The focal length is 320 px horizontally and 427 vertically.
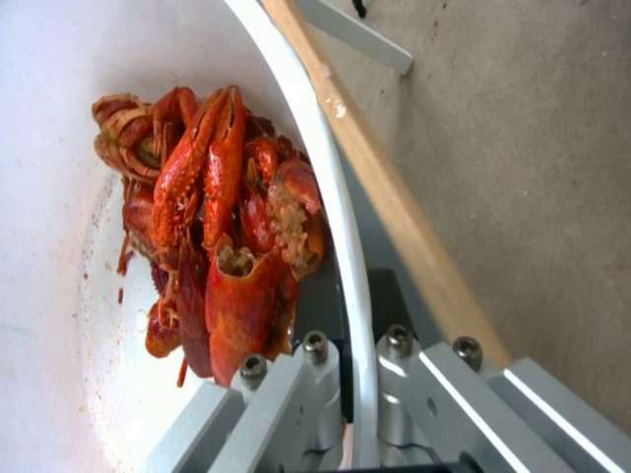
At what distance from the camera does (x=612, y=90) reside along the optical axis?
749mm

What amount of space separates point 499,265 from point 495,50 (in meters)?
0.486

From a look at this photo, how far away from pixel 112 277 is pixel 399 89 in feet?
3.866

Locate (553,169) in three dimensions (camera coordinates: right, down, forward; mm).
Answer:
(626, -134, 836)

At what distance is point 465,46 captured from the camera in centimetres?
102.7

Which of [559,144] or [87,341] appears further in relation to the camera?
[559,144]

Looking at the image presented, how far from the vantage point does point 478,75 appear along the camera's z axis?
99.2cm

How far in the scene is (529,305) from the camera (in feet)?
2.843

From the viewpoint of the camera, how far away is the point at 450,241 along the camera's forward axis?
3.393ft

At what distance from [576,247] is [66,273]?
99.9 centimetres

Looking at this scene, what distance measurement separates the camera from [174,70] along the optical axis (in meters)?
0.175

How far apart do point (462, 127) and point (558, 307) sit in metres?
0.475

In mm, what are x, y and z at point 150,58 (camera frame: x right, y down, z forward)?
(-89, -73, 173)

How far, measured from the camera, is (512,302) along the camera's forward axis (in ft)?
2.951

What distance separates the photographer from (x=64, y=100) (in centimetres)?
18.1

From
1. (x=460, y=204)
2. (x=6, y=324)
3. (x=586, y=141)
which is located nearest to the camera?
(x=6, y=324)
